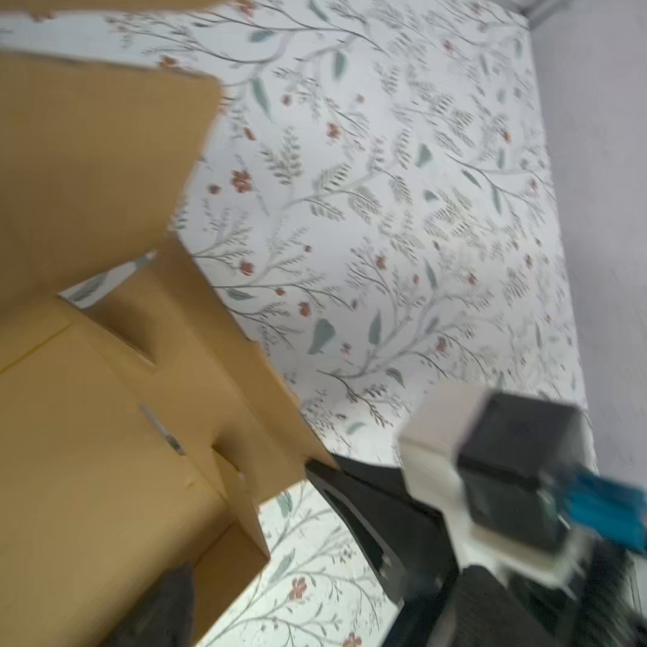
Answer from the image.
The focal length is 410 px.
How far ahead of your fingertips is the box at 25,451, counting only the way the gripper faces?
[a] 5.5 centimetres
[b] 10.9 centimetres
[b] 10.9 centimetres
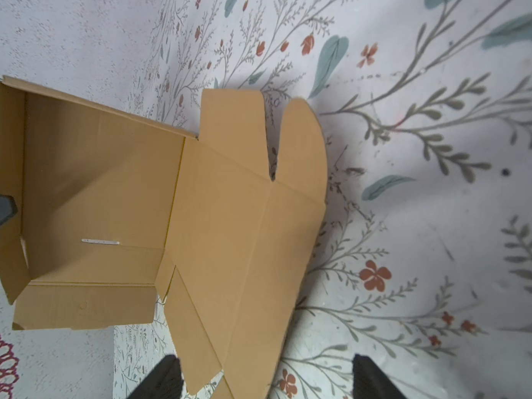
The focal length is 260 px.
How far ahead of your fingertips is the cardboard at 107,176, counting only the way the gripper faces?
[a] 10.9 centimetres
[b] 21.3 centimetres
[b] 21.3 centimetres
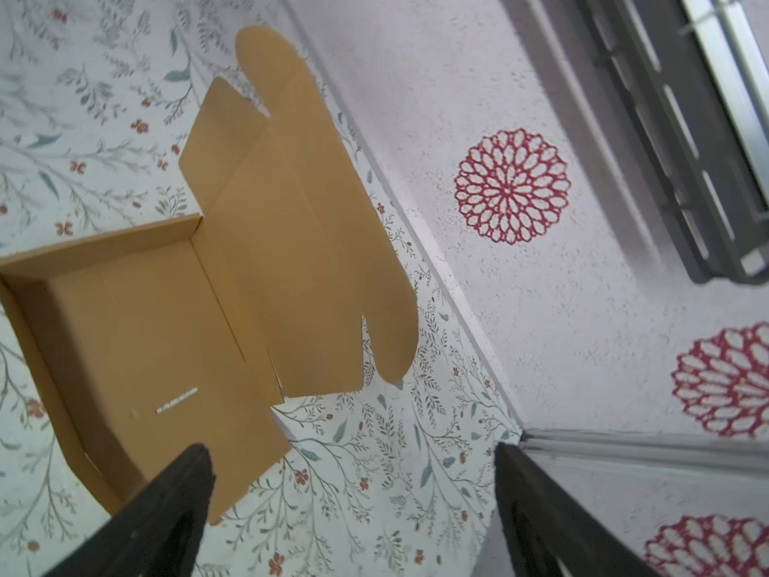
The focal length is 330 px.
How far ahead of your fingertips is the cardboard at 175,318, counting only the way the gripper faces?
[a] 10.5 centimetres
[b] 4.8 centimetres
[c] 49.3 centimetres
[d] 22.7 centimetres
[d] 22.7 centimetres
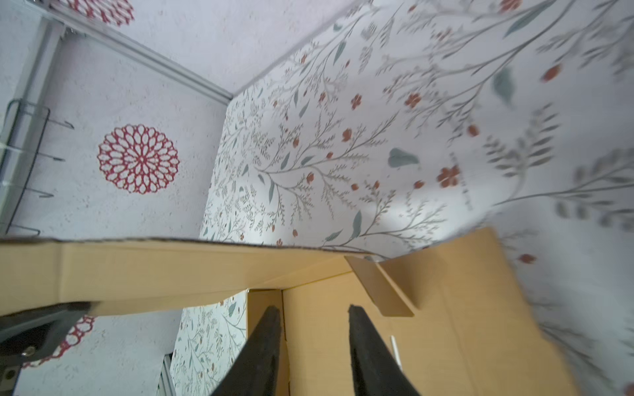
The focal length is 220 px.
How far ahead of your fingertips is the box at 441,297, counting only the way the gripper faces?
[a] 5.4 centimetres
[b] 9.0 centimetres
[a] 5.4 centimetres
